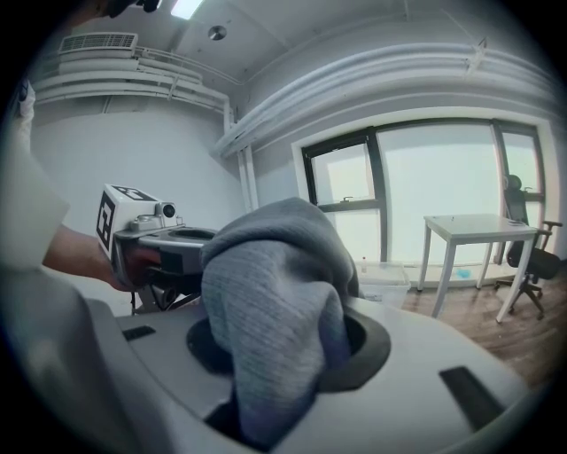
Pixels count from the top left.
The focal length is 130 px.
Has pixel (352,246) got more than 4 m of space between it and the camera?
no
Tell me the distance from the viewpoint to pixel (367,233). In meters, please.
1.567 m
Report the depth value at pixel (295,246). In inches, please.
3.1 in
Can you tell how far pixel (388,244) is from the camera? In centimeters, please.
137.5 cm
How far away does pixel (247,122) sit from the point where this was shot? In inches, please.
48.5 in
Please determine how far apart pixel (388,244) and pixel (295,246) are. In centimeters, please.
180.5 cm
